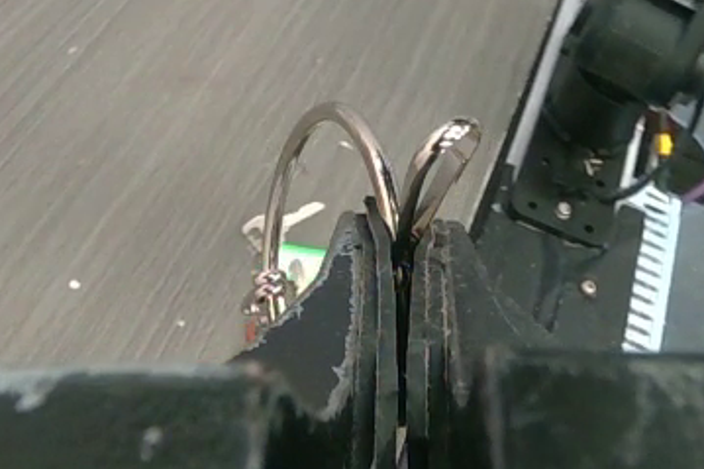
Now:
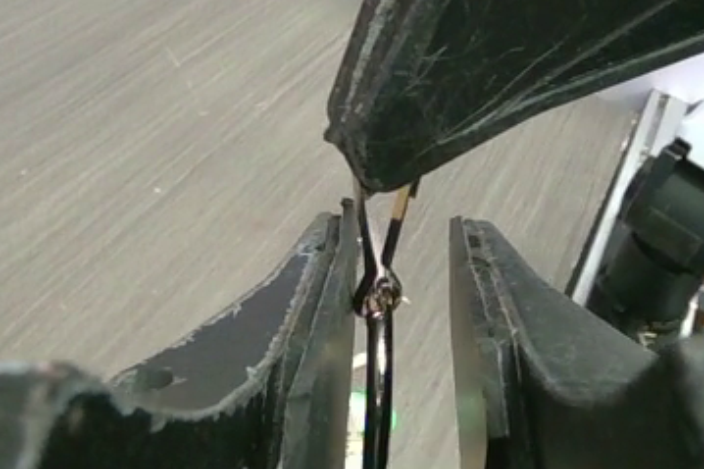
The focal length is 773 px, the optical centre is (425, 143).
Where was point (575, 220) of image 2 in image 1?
[520, 46]
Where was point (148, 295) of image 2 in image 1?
[76, 165]
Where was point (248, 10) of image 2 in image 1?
out of view
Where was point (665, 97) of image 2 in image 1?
out of view
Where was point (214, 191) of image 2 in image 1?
[135, 45]
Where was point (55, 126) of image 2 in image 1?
out of view
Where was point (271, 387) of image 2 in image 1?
on the gripper
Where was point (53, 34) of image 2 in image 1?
out of view
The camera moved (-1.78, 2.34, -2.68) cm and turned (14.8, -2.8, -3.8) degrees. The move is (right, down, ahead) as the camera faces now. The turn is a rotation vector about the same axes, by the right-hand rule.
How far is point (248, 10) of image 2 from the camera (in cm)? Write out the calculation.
Same point in image 1: out of view, so can't triangulate
Depth by eye ≈ 75.4 cm
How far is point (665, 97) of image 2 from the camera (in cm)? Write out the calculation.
Same point in image 1: out of view, so can't triangulate
Depth by eye ≈ 80.0 cm
